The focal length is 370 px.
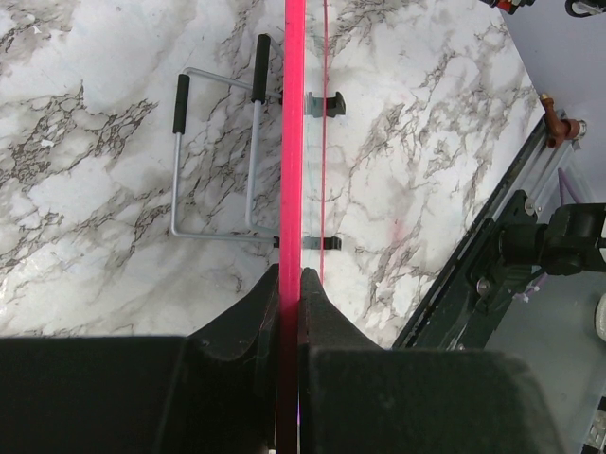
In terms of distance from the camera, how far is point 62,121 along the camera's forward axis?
0.29 meters

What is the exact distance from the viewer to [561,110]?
2.229 feet

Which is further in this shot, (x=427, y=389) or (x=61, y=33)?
(x=61, y=33)

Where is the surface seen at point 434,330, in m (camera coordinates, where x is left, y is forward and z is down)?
(-0.175, 0.504, 0.135)

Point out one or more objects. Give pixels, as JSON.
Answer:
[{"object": "grey wire stand", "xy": [213, 156]}]

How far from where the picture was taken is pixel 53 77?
0.936ft

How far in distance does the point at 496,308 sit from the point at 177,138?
0.52 metres

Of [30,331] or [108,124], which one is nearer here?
[30,331]

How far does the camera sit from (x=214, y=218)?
1.147 feet

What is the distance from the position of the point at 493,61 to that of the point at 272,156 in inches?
17.34

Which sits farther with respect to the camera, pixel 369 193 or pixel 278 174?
pixel 369 193

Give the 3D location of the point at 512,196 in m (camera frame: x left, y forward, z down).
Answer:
(-0.339, 0.602, -0.058)

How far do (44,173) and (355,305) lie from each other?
0.33m

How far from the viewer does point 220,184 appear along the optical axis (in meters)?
0.35

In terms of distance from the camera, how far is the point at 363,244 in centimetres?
44.2

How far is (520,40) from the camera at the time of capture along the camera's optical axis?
2.087ft

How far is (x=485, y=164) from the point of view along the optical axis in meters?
0.57

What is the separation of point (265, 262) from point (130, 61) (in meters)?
0.22
